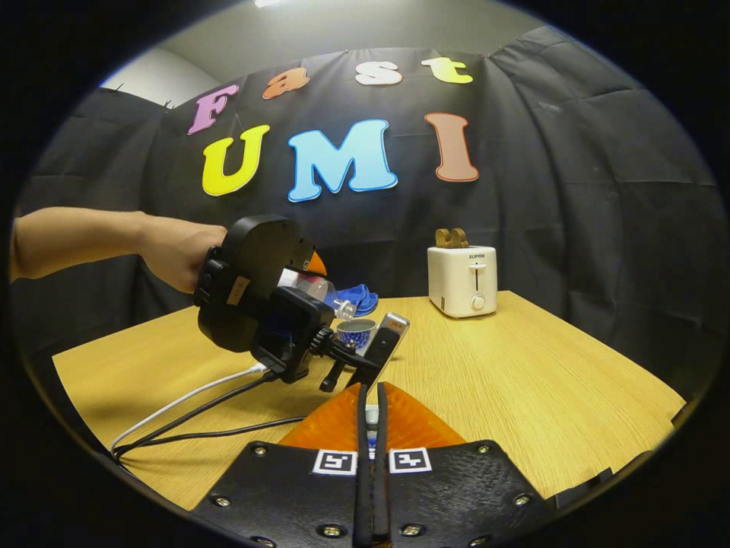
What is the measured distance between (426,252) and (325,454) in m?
0.703

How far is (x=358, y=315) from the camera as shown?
1.963ft

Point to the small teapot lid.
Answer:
(373,417)

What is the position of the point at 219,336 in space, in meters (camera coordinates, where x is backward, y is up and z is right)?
(-0.156, -0.053, -0.111)

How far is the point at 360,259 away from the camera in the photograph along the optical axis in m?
0.735

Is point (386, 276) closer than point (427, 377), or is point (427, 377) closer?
point (427, 377)

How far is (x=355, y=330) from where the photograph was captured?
34.5cm

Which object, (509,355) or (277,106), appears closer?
(509,355)

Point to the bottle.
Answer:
[316, 287]

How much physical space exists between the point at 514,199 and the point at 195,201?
1.160m

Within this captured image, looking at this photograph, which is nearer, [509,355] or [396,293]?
[509,355]

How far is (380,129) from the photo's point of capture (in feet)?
2.256

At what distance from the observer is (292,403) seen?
0.244m

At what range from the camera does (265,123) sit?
0.722 metres

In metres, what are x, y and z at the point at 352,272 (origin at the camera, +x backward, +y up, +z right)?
(-0.742, 0.007, -0.038)

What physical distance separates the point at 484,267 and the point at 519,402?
326 millimetres

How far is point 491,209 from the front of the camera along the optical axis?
69.1cm

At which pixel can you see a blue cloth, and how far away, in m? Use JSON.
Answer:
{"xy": [360, 295], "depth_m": 0.675}

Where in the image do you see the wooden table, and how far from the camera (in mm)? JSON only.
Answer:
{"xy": [528, 396], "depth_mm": 194}

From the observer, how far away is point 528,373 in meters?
0.239

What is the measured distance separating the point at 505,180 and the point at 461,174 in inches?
6.36

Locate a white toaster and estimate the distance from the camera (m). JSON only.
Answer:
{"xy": [463, 280], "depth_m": 0.471}
